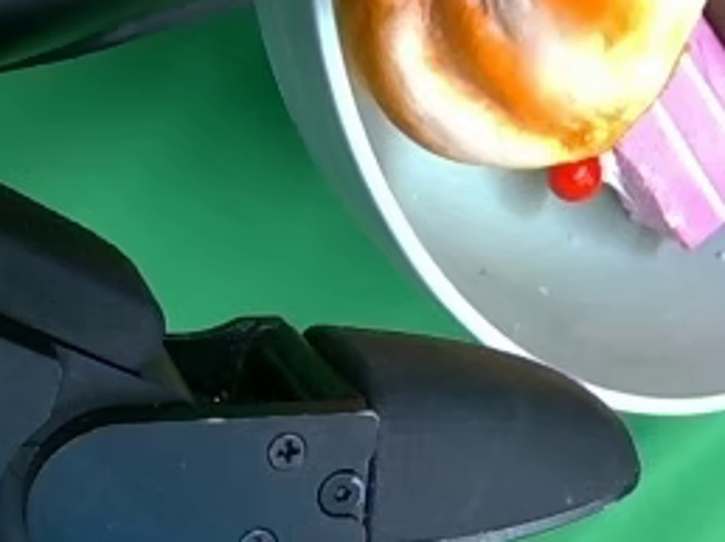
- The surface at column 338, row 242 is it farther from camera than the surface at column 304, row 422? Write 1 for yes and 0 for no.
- 1
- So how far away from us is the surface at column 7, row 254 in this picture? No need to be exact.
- 89 mm
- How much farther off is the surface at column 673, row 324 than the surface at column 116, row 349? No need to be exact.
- 156 mm
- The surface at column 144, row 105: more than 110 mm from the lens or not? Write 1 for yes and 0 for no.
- 1
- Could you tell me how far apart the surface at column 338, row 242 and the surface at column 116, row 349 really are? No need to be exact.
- 206 mm
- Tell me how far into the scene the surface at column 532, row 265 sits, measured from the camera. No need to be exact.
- 249 mm
